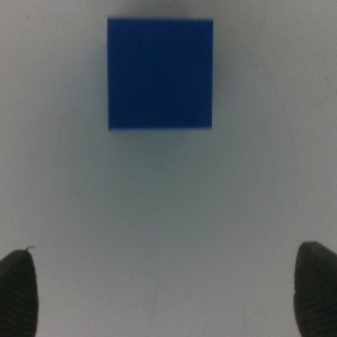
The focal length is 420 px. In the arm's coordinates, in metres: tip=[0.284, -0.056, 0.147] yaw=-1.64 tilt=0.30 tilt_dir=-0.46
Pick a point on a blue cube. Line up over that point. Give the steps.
Blue cube: pixel (160, 73)
Going straight down, the gripper lands at: (134, 195)
Gap right in the picture ≈ 0.012 m
Gap up in the picture ≈ 0.066 m
Picture right, in the arm's axes = (cos(yaw), sin(yaw)) = (cos(-1.64), sin(-1.64)) = (-0.069, -0.998)
Picture up, in the arm's axes = (-sin(yaw), cos(yaw)) = (0.998, -0.069)
Move = gap right × picture right + gap up × picture up = 0.012 × (-0.069, -0.998) + 0.066 × (0.998, -0.069) = (0.065, -0.017) m
New position = tip + move = (0.284, -0.056) + (0.065, -0.017) = (0.349, -0.073) m
Distance to move = √(0.065² + (-0.017)²) = 0.067 m
Lined up already (within 0.02 m)? 0.067 ≥ 0.02, so no
